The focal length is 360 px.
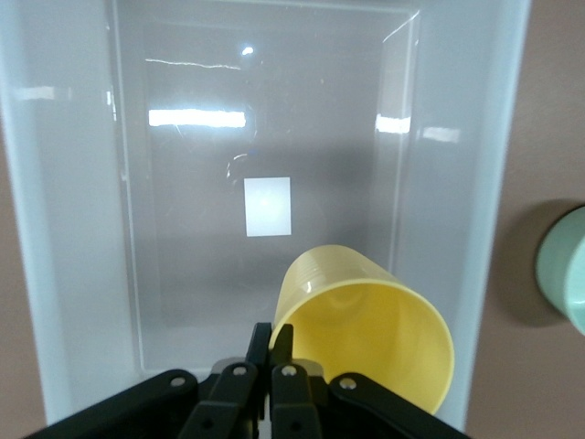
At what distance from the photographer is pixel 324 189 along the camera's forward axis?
28.1 centimetres

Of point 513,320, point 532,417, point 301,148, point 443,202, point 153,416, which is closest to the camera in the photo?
point 153,416

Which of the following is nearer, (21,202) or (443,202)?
(21,202)

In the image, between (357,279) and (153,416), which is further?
(357,279)

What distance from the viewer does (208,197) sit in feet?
0.898

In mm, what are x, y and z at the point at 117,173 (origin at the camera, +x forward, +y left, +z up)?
(260, 131, 37)

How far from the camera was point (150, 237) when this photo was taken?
0.277 metres

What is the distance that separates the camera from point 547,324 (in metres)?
0.327

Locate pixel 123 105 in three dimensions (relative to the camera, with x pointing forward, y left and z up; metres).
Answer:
(0.254, 0.124, 0.085)

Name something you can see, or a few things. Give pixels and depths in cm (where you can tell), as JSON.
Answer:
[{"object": "white label", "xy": [268, 206], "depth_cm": 27.9}, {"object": "clear bin", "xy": [56, 229]}, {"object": "cup", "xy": [366, 329], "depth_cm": 21.7}]

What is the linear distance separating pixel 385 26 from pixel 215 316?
0.861 ft

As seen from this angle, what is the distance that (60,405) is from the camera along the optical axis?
0.196 m

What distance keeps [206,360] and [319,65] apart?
0.842 ft

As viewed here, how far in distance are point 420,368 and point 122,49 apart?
27.4cm

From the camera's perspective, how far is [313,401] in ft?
0.338

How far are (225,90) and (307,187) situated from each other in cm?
9.5

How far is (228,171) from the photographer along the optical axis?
27.1 cm

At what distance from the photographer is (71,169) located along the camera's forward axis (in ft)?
0.665
